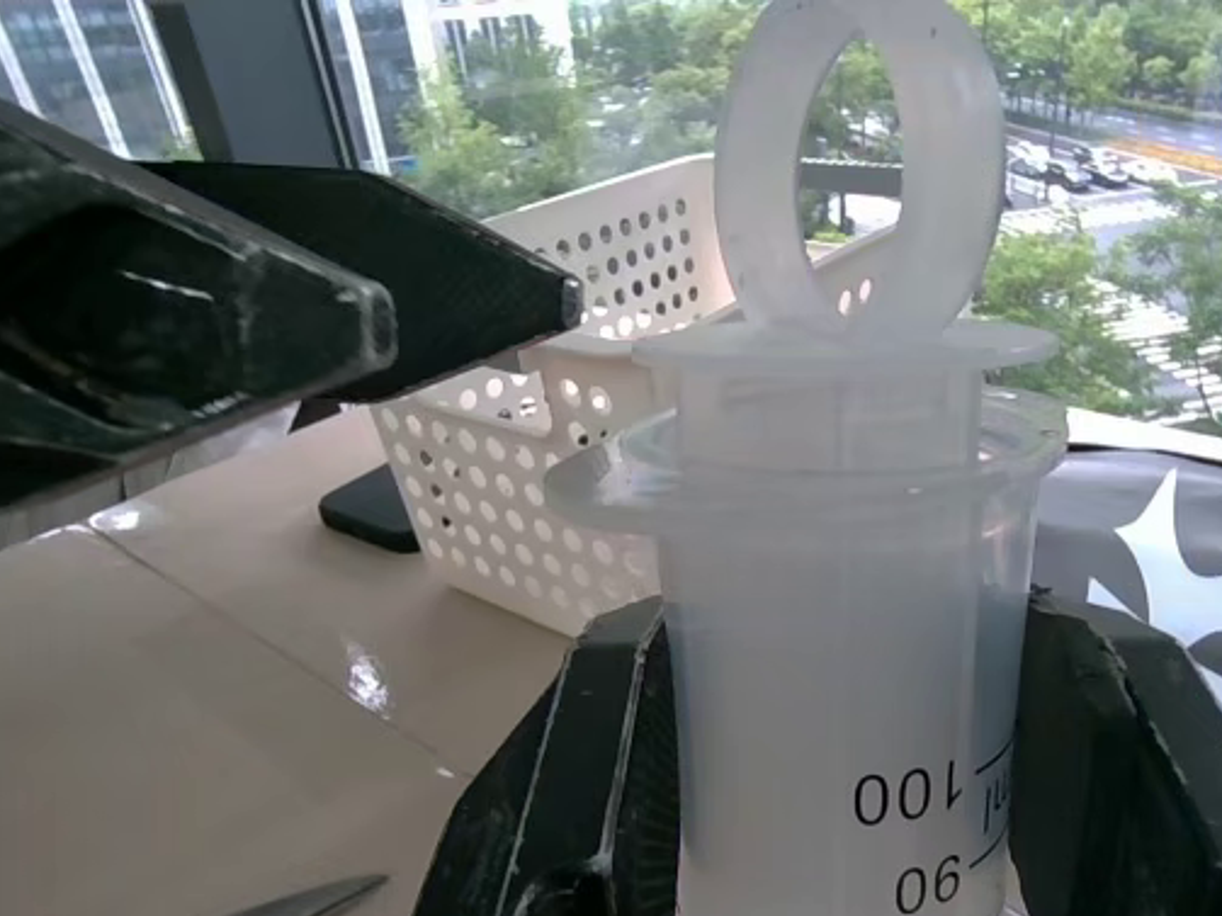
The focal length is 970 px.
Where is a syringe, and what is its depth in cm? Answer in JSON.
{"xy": [832, 496], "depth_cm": 7.7}
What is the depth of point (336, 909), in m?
0.27
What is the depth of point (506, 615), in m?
0.38
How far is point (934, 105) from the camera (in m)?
0.07
